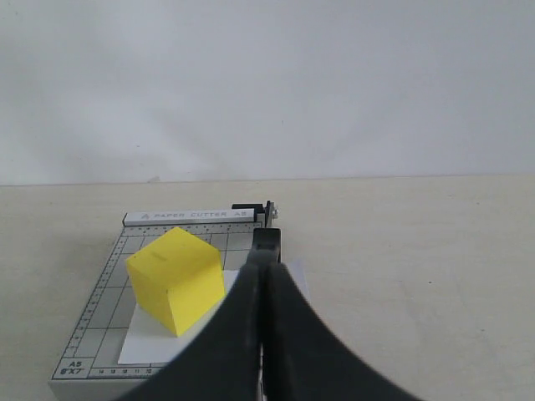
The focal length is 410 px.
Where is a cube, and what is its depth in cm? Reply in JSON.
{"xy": [175, 279], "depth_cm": 35.2}
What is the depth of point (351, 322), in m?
0.42
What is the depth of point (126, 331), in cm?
38.2
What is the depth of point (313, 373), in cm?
6.8
